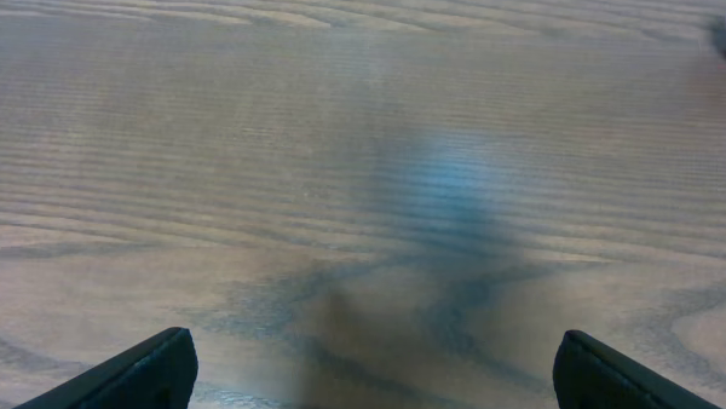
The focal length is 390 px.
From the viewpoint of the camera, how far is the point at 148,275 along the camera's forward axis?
0.682ft

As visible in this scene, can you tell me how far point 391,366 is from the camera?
18.6 cm

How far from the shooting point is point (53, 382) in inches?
7.23

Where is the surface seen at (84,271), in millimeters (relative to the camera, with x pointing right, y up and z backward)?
(-148, -36, -209)

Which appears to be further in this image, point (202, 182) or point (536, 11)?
point (536, 11)

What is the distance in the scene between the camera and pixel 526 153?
0.793ft

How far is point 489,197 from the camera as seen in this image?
0.23 metres

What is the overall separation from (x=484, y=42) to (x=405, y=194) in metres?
0.14

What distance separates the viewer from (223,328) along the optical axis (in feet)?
0.64

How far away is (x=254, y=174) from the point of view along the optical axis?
0.24m

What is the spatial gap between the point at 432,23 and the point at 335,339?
0.24 meters

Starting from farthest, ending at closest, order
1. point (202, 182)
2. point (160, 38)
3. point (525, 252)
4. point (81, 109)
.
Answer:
1. point (160, 38)
2. point (81, 109)
3. point (202, 182)
4. point (525, 252)

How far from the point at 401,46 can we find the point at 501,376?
22.5 cm

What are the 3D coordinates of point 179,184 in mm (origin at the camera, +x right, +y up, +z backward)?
(-108, 12, -233)

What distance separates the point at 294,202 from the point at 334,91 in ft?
0.28

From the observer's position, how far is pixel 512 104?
0.851 ft

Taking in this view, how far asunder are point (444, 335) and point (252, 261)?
0.350ft

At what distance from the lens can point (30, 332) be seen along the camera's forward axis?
19.5 cm

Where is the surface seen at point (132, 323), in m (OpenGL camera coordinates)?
(-0.115, -0.060, -0.196)

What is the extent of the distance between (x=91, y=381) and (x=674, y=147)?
30.9 cm

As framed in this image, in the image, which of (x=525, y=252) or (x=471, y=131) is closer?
(x=525, y=252)

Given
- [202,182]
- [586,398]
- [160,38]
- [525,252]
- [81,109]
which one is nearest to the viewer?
[586,398]

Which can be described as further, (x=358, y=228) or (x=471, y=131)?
(x=471, y=131)
